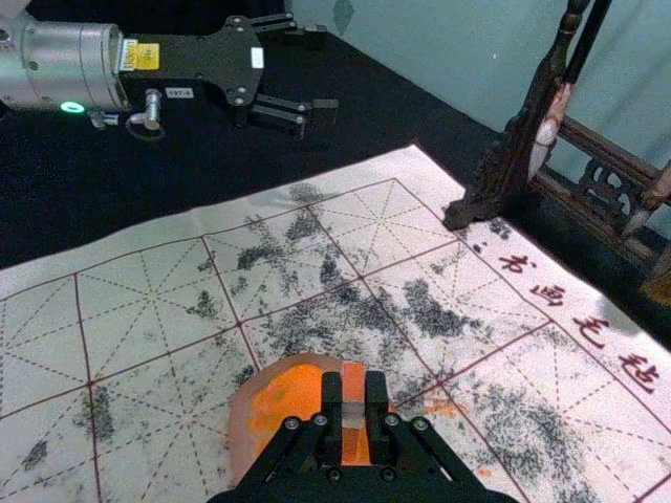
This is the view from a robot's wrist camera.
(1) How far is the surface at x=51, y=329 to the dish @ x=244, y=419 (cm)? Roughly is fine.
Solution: 16 centimeters.
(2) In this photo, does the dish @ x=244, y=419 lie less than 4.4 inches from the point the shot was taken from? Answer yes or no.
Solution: No.
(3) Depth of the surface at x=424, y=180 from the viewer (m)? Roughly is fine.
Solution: 0.41 meters.
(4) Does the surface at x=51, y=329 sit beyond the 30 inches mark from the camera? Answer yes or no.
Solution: No.
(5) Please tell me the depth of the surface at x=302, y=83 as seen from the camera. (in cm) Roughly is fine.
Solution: 58 centimeters.
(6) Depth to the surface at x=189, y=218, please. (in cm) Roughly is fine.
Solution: 37 centimeters.
